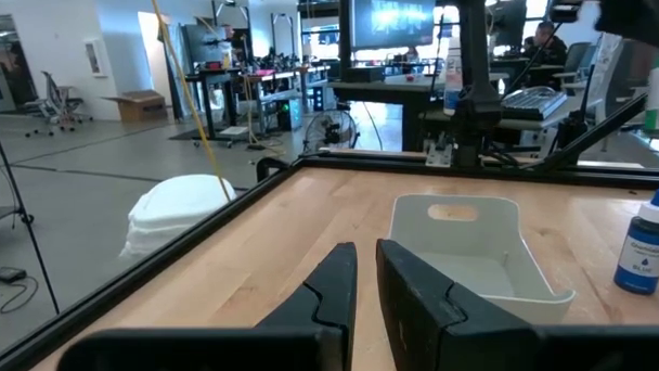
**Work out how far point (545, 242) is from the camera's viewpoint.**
468 millimeters

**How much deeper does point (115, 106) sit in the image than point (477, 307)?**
5616 millimeters

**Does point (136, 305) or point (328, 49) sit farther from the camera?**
point (328, 49)

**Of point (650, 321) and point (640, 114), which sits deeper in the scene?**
point (640, 114)

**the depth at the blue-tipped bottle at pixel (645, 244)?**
345 millimeters

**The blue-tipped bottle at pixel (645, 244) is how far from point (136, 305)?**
541 millimeters

